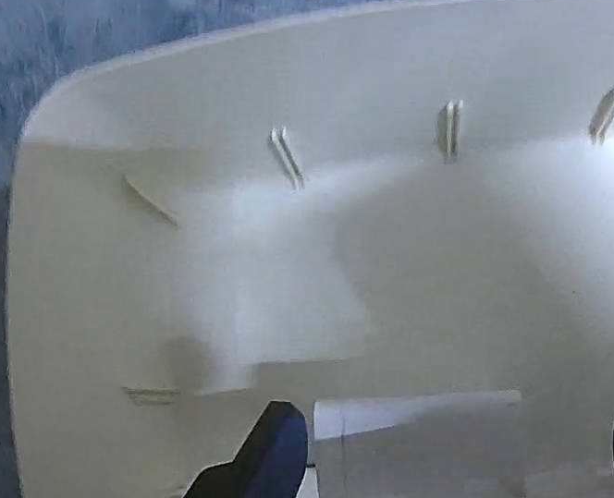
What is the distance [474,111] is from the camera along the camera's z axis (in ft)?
0.597

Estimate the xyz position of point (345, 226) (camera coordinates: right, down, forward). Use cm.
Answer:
(1.4, -0.8, 20.9)

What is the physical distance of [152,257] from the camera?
0.688 feet

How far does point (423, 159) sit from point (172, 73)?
10.1 cm

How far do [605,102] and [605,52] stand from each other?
0.032m

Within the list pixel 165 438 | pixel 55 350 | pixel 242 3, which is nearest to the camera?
pixel 55 350

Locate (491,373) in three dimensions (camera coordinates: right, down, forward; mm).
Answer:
(62, 43, 185)

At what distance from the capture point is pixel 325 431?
0.461 ft

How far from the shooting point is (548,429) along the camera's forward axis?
6.93 inches

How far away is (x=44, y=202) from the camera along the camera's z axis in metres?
0.152

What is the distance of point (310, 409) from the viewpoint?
7.69 inches

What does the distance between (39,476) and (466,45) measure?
0.527ft

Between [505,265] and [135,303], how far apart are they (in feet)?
0.430

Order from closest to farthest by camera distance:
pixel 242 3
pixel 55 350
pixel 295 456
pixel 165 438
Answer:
pixel 295 456
pixel 55 350
pixel 165 438
pixel 242 3

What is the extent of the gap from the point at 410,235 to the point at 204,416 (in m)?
0.100

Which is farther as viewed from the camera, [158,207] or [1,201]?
[1,201]

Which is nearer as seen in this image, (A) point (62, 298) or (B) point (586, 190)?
(A) point (62, 298)

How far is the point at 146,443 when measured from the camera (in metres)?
0.178

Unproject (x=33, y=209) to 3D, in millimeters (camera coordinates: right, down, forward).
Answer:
(-78, -11, 147)

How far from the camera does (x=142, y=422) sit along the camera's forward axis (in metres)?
0.180

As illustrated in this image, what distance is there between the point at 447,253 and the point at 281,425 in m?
0.112

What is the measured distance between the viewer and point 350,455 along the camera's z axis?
138mm

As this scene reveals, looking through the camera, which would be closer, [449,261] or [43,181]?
[43,181]
